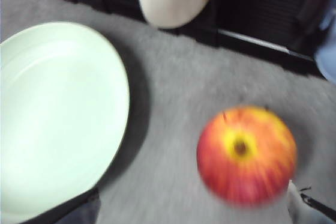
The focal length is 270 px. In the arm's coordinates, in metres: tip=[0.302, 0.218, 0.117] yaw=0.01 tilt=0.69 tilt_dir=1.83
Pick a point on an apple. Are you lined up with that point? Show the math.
Apple: pixel (246, 154)
Spot straight below the gripper: (219, 208)
Error right in the picture ≈ 0.025 m
Error up in the picture ≈ 0.032 m
Picture right, in the arm's axes = (cos(yaw), sin(yaw)) = (cos(0.01), sin(0.01)) = (1.000, 0.010)
Picture up, in the arm's axes = (-sin(yaw), cos(yaw)) = (-0.010, 1.000)
Move = error right × picture right + error up × picture up = 0.025 × (1.000, 0.010) + 0.032 × (-0.010, 1.000) = (0.025, 0.032) m
Target = tip + move = (0.302, 0.218) + (0.025, 0.032) = (0.327, 0.250) m
Distance to move = √(0.025² + 0.032²) = 0.041 m
Lined up (within 0.02 m)? 0.041 ≥ 0.02, so no
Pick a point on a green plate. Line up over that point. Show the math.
Green plate: pixel (54, 114)
Spot straight below the gripper: (219, 208)
Error right in the picture ≈ -0.172 m
Error up in the picture ≈ 0.097 m
Picture right, in the arm's axes = (cos(yaw), sin(yaw)) = (cos(0.01), sin(0.01)) = (1.000, 0.010)
Picture up, in the arm's axes = (-sin(yaw), cos(yaw)) = (-0.010, 1.000)
Move = error right × picture right + error up × picture up = -0.172 × (1.000, 0.010) + 0.097 × (-0.010, 1.000) = (-0.173, 0.095) m
Target = tip + move = (0.302, 0.218) + (-0.173, 0.095) = (0.129, 0.313) m
Distance to move = √((-0.173)² + 0.095²) = 0.197 m
Lined up to begin with (within 0.02 m)? 0.197 ≥ 0.02, so no
